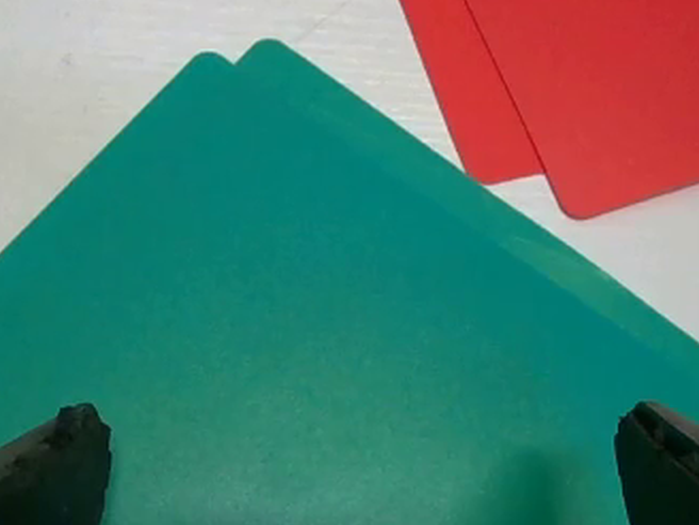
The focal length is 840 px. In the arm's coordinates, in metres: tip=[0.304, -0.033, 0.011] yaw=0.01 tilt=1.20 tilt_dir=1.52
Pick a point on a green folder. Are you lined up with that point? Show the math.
Green folder: at (320, 331)
Where the gripper would land, going straight down: (349, 442)
Offset right in the picture ≈ -0.006 m
Offset up in the picture ≈ 0.022 m
Picture right, in the arm's axes = (cos(yaw), sin(yaw)) = (cos(0.01), sin(0.01)) = (1.000, 0.010)
Picture up, in the arm's axes = (-sin(yaw), cos(yaw)) = (-0.010, 1.000)
Move = offset right · picture right + offset up · picture up = -0.006 · (1.000, 0.010) + 0.022 · (-0.010, 1.000) = (-0.006, 0.022) m
Goal = tip + move = (0.304, -0.033) + (-0.006, 0.022) = (0.298, -0.011) m
Length of the move = √((-0.006)² + 0.022²) = 0.023 m
Lined up (within 0.02 m)? 0.023 ≥ 0.02, so no
